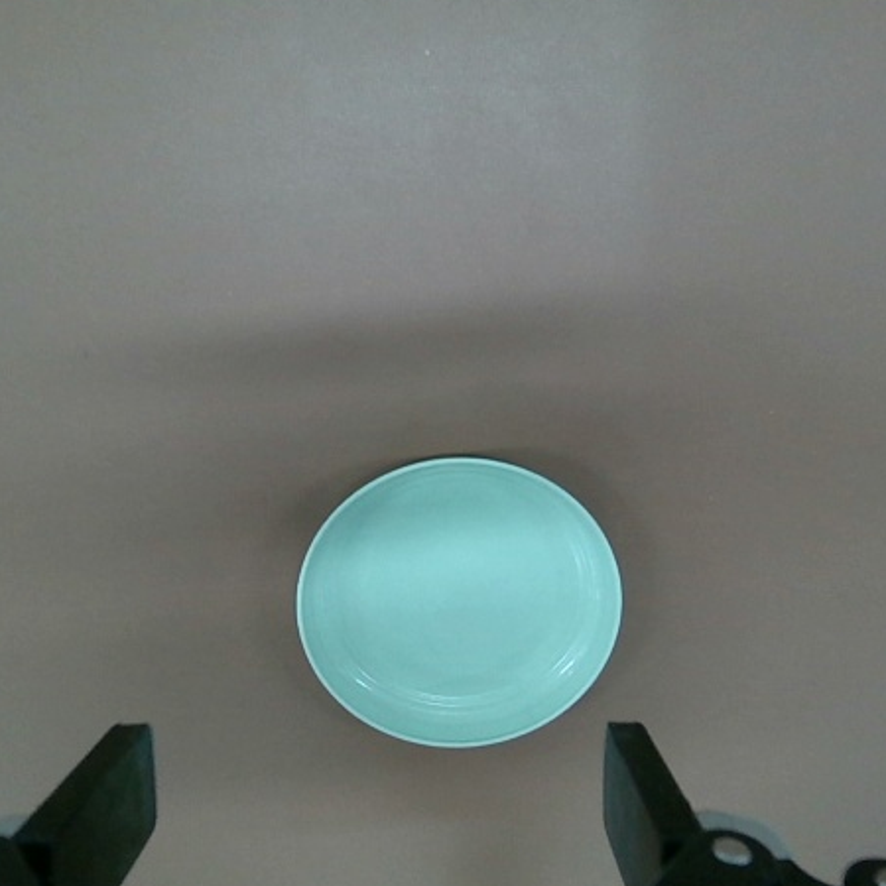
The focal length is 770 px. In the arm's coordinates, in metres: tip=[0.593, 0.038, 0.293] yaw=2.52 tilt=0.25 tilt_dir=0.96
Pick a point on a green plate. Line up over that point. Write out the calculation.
Green plate: pixel (459, 589)
Where the gripper would land: (409, 389)
Offset right in the picture ~ 0.028 m
Offset up in the picture ~ -0.129 m
Picture right, in the arm's axes = (cos(yaw), sin(yaw)) = (cos(2.52), sin(2.52)) = (-0.813, 0.582)
Picture up, in the arm's axes = (-sin(yaw), cos(yaw)) = (-0.582, -0.813)
Move = offset right * picture right + offset up * picture up = 0.028 * (-0.813, 0.582) + (-0.129) * (-0.582, -0.813) = (0.052, 0.121) m
New position = tip + move = (0.593, 0.038) + (0.052, 0.121) = (0.645, 0.159) m
Length of the move = sqrt(0.052**2 + 0.121**2) = 0.132 m
Lined up before the move (within 0.02 m)? 0.132 >= 0.02, so no
